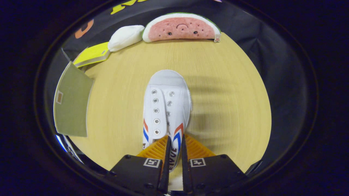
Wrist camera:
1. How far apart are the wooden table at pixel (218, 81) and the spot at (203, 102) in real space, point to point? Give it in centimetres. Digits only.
7.6
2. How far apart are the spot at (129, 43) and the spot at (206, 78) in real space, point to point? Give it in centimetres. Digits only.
33.4
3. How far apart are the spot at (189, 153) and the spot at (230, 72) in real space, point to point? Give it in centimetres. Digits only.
24.7
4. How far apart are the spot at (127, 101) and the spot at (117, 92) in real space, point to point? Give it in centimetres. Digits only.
5.1
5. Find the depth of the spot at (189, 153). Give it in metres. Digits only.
0.085
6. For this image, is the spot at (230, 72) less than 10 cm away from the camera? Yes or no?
No.
